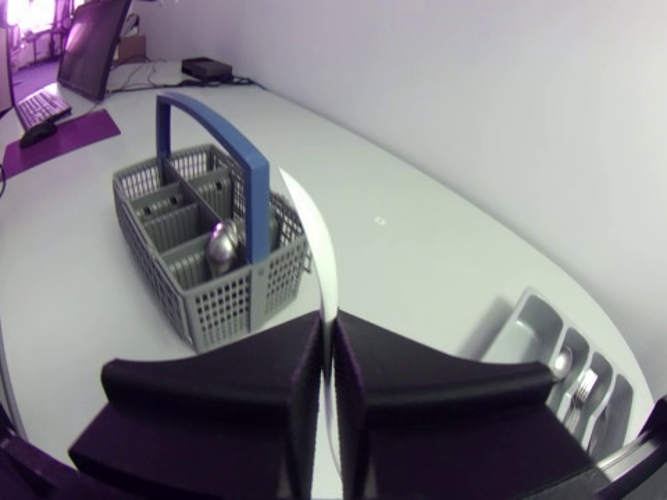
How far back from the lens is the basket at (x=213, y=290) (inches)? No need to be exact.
Somewhere near 10 in.
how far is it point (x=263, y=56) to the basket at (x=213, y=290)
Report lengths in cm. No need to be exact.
~100 cm
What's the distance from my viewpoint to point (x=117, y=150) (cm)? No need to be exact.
The camera is 55 cm from point (x=117, y=150).
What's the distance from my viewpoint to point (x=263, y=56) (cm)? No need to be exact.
I'd say 94 cm.
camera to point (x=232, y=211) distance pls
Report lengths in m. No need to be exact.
Maybe 0.40 m.
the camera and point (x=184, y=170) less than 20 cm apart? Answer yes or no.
no
